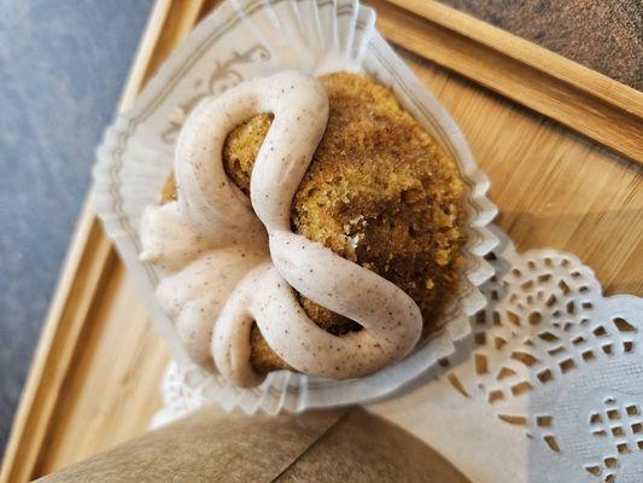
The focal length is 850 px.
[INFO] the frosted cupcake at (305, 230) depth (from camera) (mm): 177
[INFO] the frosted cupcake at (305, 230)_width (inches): 2.8
